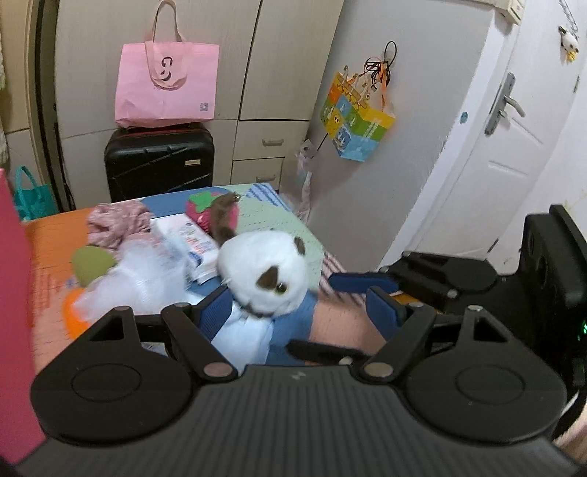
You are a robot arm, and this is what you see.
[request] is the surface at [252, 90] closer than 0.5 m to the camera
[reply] Nope
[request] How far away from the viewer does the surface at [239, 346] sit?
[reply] About 0.195 m
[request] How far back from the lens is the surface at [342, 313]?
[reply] About 0.265 m
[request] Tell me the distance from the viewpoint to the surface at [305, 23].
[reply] About 0.836 m
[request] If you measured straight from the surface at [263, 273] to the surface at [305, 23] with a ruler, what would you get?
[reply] About 1.033 m
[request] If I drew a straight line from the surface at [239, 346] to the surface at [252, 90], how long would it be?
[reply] About 0.980 m
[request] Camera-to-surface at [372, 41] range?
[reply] About 0.787 m
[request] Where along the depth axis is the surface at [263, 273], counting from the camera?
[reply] About 0.198 m
